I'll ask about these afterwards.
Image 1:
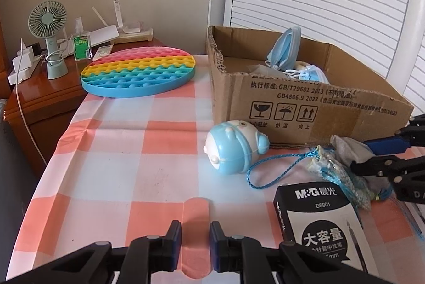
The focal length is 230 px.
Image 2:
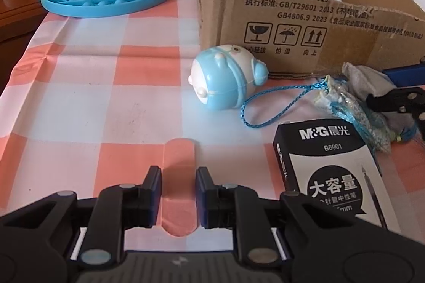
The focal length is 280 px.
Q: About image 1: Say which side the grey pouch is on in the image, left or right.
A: Right
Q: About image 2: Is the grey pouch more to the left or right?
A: Right
